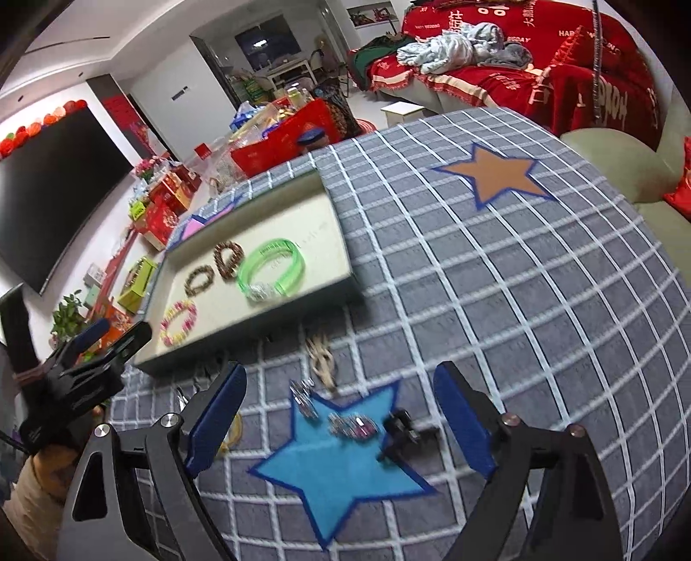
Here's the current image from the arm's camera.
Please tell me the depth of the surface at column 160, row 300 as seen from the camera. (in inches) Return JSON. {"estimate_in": 13.2}
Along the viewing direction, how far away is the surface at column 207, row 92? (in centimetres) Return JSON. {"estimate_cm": 310.0}
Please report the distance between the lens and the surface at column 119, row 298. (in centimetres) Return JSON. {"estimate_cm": 141.2}
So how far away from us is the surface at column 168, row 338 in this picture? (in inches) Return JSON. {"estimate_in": 11.3}
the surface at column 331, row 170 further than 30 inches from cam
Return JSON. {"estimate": false}
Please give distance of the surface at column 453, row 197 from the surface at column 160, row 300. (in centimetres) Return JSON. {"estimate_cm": 41.6}
